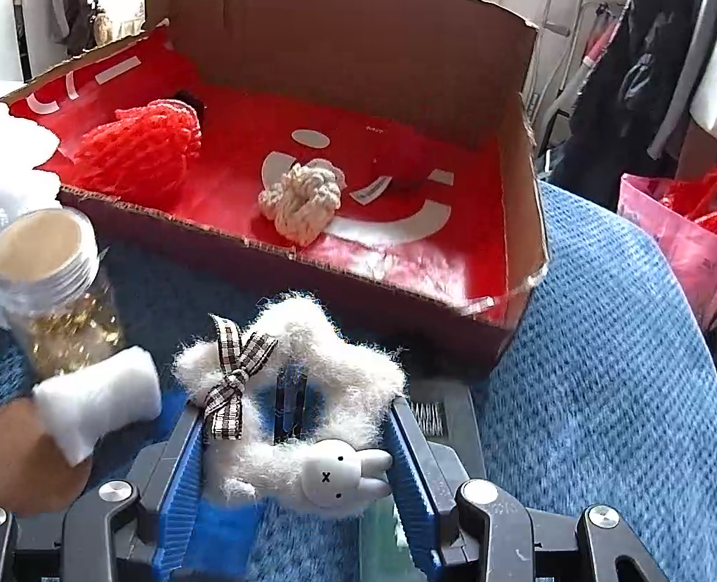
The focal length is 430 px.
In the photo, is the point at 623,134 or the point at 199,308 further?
the point at 623,134

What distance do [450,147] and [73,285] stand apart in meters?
0.346

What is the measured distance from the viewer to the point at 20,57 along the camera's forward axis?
115.8cm

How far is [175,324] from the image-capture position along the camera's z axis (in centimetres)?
19.3

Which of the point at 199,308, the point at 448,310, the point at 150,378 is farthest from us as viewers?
the point at 199,308

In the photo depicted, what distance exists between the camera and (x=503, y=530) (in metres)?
0.067

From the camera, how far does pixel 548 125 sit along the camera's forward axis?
151.8cm

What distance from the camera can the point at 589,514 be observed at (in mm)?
70

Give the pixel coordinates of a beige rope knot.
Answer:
[302, 198]

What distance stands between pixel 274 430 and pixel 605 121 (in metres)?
1.011

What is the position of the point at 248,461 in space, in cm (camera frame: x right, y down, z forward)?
(-2.6, 4.1, 9.7)

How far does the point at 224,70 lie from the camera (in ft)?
1.289

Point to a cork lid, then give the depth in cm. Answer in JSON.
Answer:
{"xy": [28, 472], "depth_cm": 11.7}

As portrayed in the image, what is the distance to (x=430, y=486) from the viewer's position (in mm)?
81

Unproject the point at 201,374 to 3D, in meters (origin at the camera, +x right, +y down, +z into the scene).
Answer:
(-0.041, 0.022, 0.107)

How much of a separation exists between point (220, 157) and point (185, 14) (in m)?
0.206

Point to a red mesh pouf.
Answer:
[144, 149]

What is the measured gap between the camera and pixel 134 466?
0.078m

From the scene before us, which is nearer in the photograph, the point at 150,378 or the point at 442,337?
the point at 150,378

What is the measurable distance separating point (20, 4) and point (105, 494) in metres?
1.928
